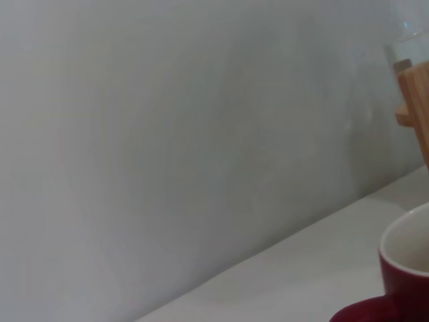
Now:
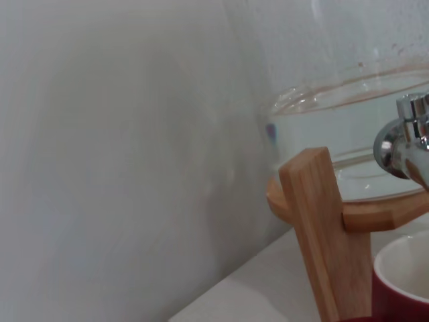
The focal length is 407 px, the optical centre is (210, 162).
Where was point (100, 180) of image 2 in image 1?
[266, 113]
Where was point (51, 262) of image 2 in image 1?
[236, 166]
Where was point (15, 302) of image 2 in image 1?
[215, 189]
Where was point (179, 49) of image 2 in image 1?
[323, 13]
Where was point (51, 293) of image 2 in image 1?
[236, 187]
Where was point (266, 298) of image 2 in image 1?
[399, 204]
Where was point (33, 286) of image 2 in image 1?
[225, 180]
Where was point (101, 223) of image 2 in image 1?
[267, 144]
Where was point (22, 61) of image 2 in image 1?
[217, 31]
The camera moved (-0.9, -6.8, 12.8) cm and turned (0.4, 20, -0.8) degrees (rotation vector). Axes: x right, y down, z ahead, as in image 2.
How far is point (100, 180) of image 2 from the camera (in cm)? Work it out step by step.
Same point in image 1: (266, 113)
Lens distortion: small
Corrected for the turn = (266, 113) rotated by (-0.4, -20, 0.8) degrees = (123, 115)
Shift in y = 115 - 180 = -65 px
Pixels from centre = 115 - 162 = -47 px
Depth = (focal length · move down - pixels from centre · move ahead) / shift = (407 · (-6.8) - (-47) · 12.8) / (-65) = (-2767.6 - (-601.6)) / (-65) = -2166 / (-65) = 33.3 cm
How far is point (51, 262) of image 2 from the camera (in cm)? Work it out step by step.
Same point in image 1: (236, 166)
Lens distortion: small
Corrected for the turn = (236, 166) rotated by (-0.4, -20, 0.8) degrees = (91, 168)
Shift in y = 168 - 262 = -94 px
Pixels from centre = 168 - 162 = 6 px
Depth = (focal length · move down - pixels from centre · move ahead) / shift = (407 · (-6.8) - 6 · 12.8) / (-94) = (-2767.6 - 76.8) / (-94) = -2844.4 / (-94) = 30.3 cm
